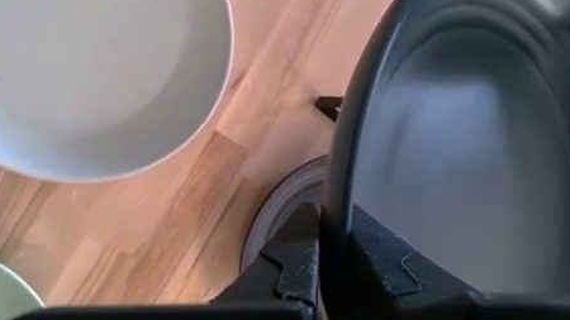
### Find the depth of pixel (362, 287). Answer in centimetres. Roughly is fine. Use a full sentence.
The distance from the camera to pixel (362, 287) comes out to 7 centimeters.

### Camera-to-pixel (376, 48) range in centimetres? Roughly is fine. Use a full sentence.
In this image, the depth of pixel (376, 48) is roughly 9 centimeters.

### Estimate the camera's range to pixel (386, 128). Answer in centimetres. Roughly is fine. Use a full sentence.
Pixel (386, 128) has a depth from the camera of 13 centimeters.

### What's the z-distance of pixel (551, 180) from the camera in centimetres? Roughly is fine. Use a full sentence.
Pixel (551, 180) lies at roughly 18 centimeters from the camera.

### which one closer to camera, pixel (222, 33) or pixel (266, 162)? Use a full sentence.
Between pixel (222, 33) and pixel (266, 162), the lens is nearest to pixel (222, 33).

